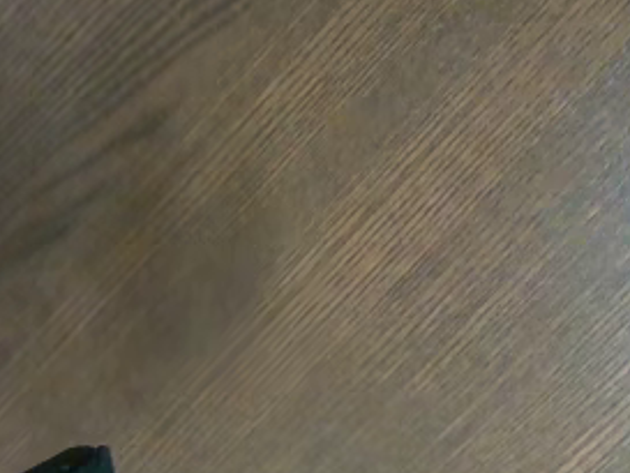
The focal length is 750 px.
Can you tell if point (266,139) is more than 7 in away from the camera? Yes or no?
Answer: yes
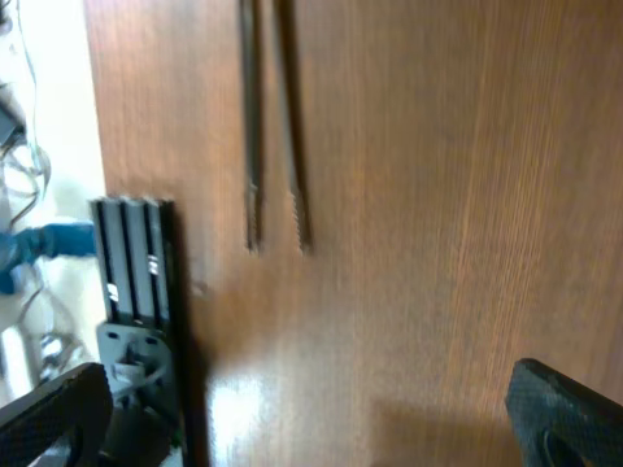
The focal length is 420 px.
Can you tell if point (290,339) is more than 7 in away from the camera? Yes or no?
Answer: yes
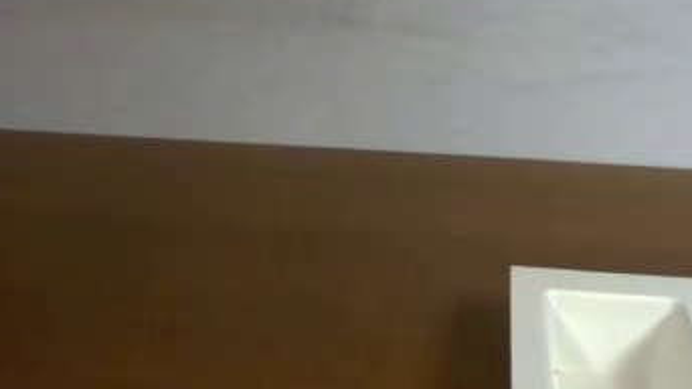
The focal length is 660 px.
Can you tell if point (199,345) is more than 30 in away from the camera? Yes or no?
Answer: no
